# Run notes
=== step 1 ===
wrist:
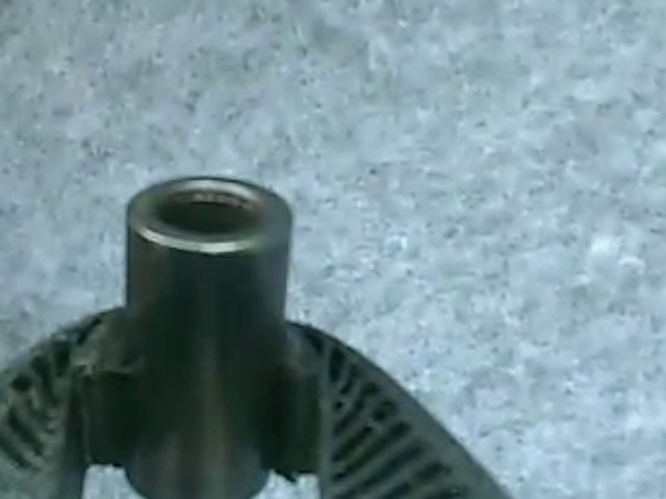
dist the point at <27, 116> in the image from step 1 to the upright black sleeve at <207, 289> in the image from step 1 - 11.9 cm.
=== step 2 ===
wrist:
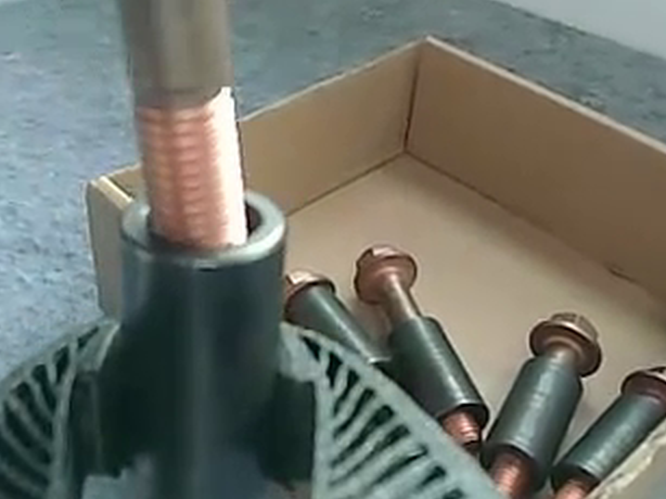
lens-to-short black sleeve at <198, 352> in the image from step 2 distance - 10.4 cm.
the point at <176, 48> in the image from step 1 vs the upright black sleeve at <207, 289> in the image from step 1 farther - The point at <176, 48> in the image from step 1.
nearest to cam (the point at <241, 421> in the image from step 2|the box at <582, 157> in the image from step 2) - The point at <241, 421> in the image from step 2.
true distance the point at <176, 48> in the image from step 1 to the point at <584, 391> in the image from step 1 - 10.4 cm.
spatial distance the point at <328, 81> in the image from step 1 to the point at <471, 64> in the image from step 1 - 2.8 cm.
